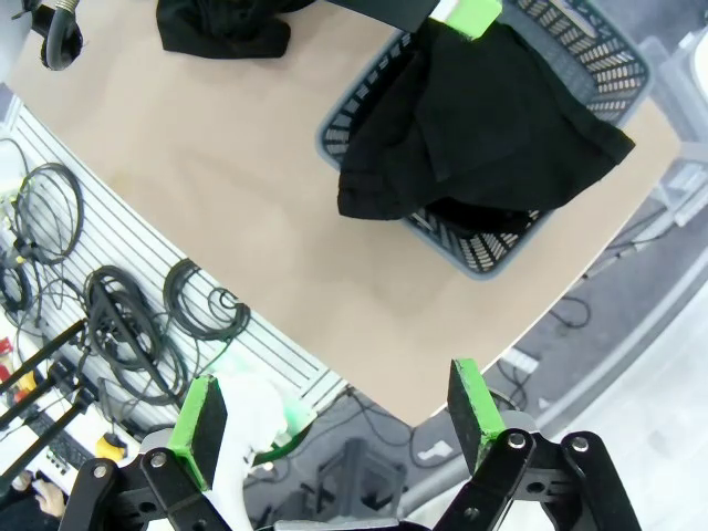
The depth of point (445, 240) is 0.42 meters.
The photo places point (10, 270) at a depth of 0.78 meters.
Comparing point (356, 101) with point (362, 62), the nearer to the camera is point (356, 101).
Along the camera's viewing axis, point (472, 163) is 0.30 meters out.
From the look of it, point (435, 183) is 0.30 meters from the camera.
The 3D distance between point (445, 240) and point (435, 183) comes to 0.13 meters.
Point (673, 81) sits 0.99 meters from the camera.
